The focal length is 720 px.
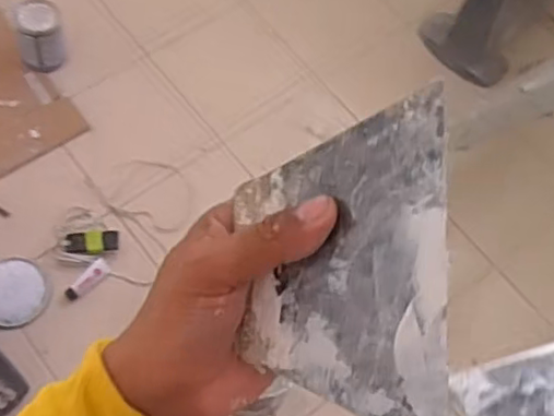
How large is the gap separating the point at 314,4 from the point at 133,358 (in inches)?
74.56

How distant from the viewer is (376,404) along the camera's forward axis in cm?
29.2

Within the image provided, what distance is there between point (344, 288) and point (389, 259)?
0.024 metres

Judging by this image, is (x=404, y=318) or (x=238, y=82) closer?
(x=404, y=318)

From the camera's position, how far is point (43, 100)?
1.834 metres

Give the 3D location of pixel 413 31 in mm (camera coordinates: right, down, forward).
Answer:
(370, -480, 2017)

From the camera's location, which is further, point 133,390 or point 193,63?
point 193,63

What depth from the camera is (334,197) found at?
1.017 feet

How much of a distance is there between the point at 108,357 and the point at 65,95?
1.655 m

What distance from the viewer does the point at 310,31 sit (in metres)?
2.028

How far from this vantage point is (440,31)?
207.5 centimetres

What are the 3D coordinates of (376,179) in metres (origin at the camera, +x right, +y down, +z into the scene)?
(0.041, -0.011, 0.302)

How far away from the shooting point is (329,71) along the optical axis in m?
1.964

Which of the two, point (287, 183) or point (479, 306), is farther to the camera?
point (479, 306)

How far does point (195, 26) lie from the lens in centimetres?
203.8

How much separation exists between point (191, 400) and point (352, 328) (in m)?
0.082

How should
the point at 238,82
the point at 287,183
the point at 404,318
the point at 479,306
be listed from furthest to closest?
the point at 238,82, the point at 479,306, the point at 287,183, the point at 404,318

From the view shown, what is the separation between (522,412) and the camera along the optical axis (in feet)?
1.237

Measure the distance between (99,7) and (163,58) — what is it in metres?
0.254

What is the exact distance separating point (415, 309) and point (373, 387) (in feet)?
0.123

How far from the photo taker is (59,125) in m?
1.800

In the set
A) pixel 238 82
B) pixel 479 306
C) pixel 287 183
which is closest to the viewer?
pixel 287 183

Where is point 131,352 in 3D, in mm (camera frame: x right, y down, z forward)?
(-65, 65, 316)
